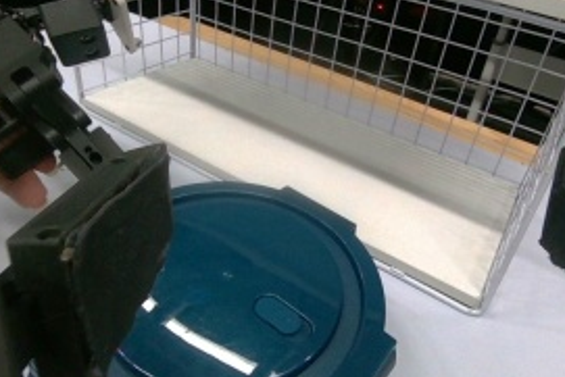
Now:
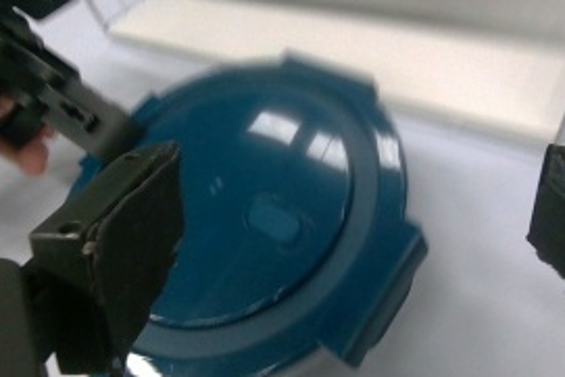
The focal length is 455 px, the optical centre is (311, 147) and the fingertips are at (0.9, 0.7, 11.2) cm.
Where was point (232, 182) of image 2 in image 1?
[241, 276]
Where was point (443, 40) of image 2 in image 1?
[393, 194]
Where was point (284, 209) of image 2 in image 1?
[287, 305]
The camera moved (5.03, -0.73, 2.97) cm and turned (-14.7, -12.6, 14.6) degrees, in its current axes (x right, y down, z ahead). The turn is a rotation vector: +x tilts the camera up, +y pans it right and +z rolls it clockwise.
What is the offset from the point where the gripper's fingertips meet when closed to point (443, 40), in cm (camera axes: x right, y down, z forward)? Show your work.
In image 1: (393, 194)
Lens distortion: small
Without the rotation = (393, 194) rotated by (14.7, 12.6, -14.6) degrees = (498, 39)
Shift in x = 498 − 443 = 55 px
Pixels from centre = 498 − 311 = 187 px
Depth = (focal length × move right − pixels from centre × move ahead) / shift = (455 × 5.03 − 187 × 2.97) / 55 = (2288.65 − 555.39) / 55 = 1733.26 / 55 = 31.5 cm
Right of the camera = (x − centre x) × depth / focal length = (443 − 311) × 31.5 / 455 = 9.1 cm
Down from the camera = (y − centre y) × depth / focal length = (40 − 147) × 31.5 / 455 = -7.4 cm
Offset = (right, down, depth) − fingertips = (9.1, -7.4, 31.5) − (0.9, 0.7, 11.2) = (8.2, -8.1, 20.3) cm
Would closing now pinch that exact spot? no
